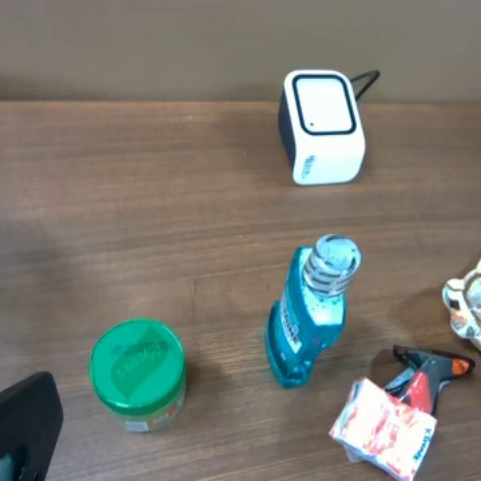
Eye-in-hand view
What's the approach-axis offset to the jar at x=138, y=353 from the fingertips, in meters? 0.173 meters forward.
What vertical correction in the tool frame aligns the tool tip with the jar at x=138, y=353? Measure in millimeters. Move the gripper 137 millimeters down.
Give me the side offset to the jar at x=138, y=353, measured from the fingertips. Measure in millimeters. Best guess: 102 millimeters left.
